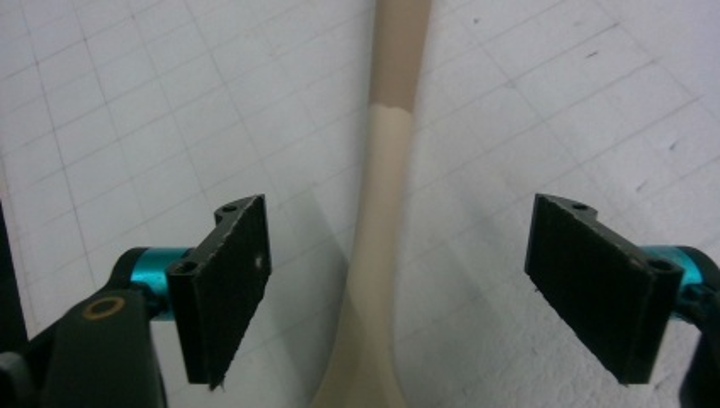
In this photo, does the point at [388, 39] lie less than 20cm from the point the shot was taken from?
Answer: Yes
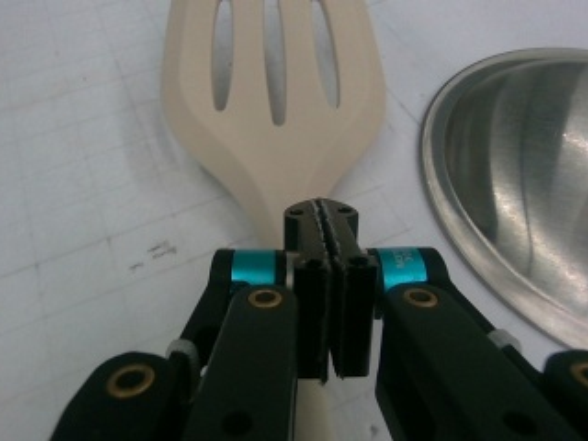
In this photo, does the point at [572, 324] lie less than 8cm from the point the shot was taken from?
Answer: No
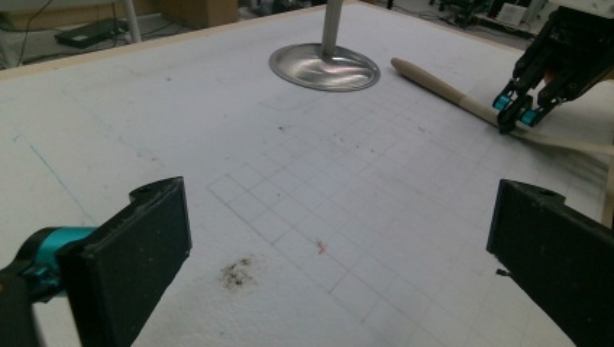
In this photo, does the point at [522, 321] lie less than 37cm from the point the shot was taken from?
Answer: Yes
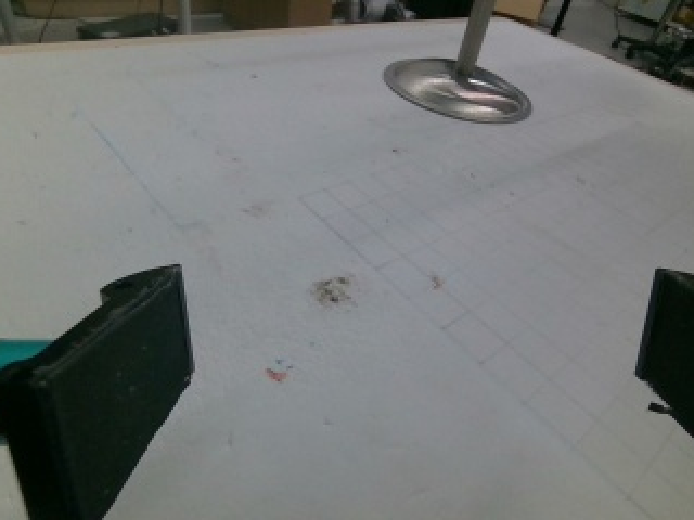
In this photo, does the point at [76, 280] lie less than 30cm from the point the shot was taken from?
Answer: Yes
